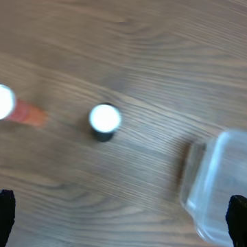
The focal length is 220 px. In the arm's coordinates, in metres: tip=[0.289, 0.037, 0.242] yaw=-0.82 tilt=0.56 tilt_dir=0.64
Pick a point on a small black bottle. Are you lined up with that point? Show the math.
Small black bottle: pixel (104, 122)
Going straight down, the gripper lands at: (108, 162)
Error right in the image ≈ -0.007 m
Error up in the image ≈ 0.049 m
Image right, in the arm's axes = (cos(yaw), sin(yaw)) = (cos(-0.82), sin(-0.82)) = (0.682, -0.731)
Image up, in the arm's axes = (-sin(yaw), cos(yaw)) = (0.731, 0.682)
Move = error right × image right + error up × image up = -0.007 × (0.682, -0.731) + 0.049 × (0.731, 0.682) = (0.031, 0.039) m
Target = tip + move = (0.289, 0.037) + (0.031, 0.039) = (0.320, 0.076) m
Distance to move = √(0.031² + 0.039²) = 0.050 m
Lined up (within 0.02 m)? 0.050 ≥ 0.02, so no
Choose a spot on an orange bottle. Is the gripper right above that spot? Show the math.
Orange bottle: pixel (13, 110)
Going straight down, the gripper lands at: (108, 162)
Error right in the image ≈ -0.095 m
Error up in the image ≈ 0.058 m
Image right, in the arm's axes = (cos(yaw), sin(yaw)) = (cos(-0.82), sin(-0.82)) = (0.682, -0.731)
Image up, in the arm's axes = (-sin(yaw), cos(yaw)) = (0.731, 0.682)
Move = error right × image right + error up × image up = -0.095 × (0.682, -0.731) + 0.058 × (0.731, 0.682) = (-0.022, 0.109) m
Target = tip + move = (0.289, 0.037) + (-0.022, 0.109) = (0.267, 0.146) m
Distance to move = √((-0.022)² + 0.109²) = 0.111 m
Lined up (within 0.02 m)? 0.111 ≥ 0.02, so no
